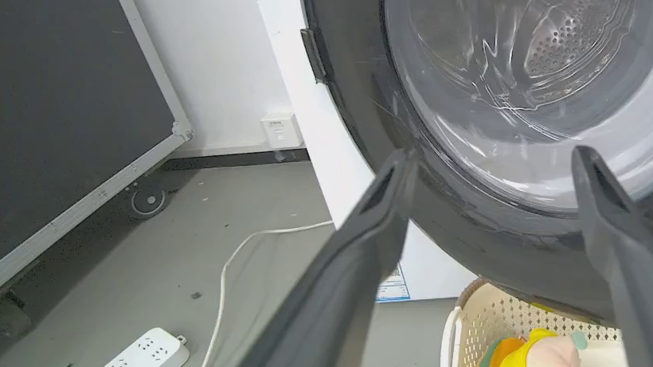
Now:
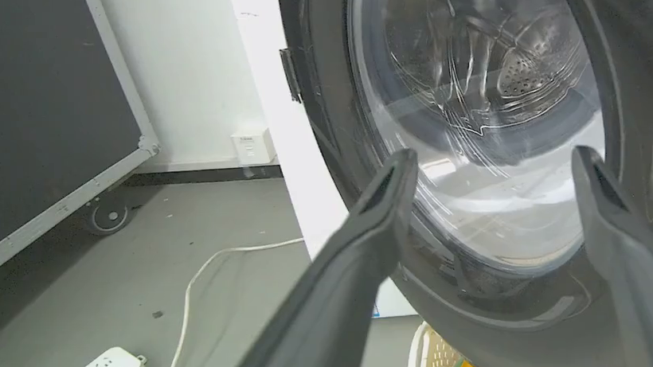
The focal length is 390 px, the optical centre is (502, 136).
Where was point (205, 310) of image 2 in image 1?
[241, 292]
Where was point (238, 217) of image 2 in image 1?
[270, 200]
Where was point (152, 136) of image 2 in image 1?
[185, 121]
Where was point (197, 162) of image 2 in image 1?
[230, 146]
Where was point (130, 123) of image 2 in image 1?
[162, 109]
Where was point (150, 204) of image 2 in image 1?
[186, 188]
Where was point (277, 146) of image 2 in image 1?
[303, 129]
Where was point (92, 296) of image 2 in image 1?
[134, 278]
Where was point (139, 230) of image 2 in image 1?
[177, 213]
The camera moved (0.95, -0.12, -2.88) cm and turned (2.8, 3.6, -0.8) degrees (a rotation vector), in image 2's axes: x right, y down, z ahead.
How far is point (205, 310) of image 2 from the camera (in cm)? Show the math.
In image 1: (241, 292)
Lens distortion: too large to triangulate
Estimated depth ≈ 73.3 cm
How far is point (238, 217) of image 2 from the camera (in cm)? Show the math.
In image 1: (270, 200)
Lens distortion: small
With the camera's turn undone = (270, 200) rotated by (-2.8, -3.6, 0.8) degrees = (232, 219)
Disparity in x = 232 - 238 = -6 px, too small to triangulate
Estimated depth ≈ 99.8 cm
